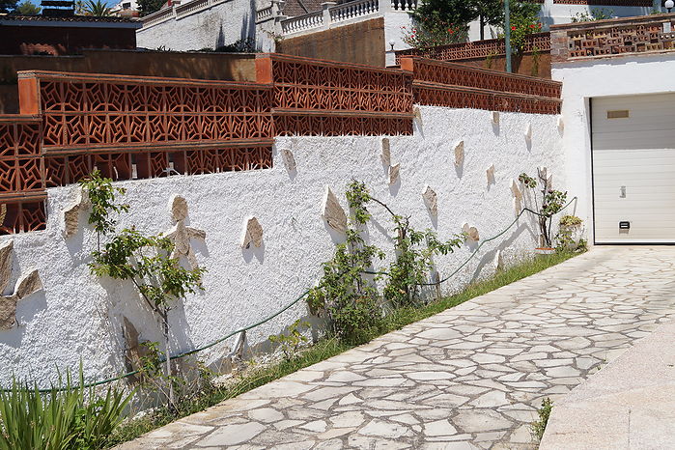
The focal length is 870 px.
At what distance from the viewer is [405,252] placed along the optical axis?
10023mm

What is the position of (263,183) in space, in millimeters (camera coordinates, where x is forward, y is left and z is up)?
(7926, 681, 376)

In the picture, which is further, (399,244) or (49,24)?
(49,24)

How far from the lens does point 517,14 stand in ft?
81.3

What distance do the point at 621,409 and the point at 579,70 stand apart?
1054 centimetres

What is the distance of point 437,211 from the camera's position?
36.3 ft

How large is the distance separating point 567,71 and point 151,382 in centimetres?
1119

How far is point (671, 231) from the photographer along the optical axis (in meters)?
15.1

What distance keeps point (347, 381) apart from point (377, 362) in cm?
69

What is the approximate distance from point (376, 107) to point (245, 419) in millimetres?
4579

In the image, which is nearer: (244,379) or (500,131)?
(244,379)

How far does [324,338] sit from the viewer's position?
868 centimetres

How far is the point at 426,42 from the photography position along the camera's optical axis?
2503cm

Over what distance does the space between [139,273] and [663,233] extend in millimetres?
11345

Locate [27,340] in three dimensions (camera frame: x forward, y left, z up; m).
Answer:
(5.64, 2.02, -0.75)

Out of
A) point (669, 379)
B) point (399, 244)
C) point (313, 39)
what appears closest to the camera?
point (669, 379)

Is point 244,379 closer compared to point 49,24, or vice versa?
point 244,379

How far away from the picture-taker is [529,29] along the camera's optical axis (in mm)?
19078

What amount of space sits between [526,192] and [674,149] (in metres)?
2.98

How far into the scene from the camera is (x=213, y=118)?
24.3 ft

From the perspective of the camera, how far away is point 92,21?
16.2 meters

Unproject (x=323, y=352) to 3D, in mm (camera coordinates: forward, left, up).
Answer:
(8219, 137, -1214)

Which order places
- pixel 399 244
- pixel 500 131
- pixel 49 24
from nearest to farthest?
pixel 399 244 < pixel 500 131 < pixel 49 24
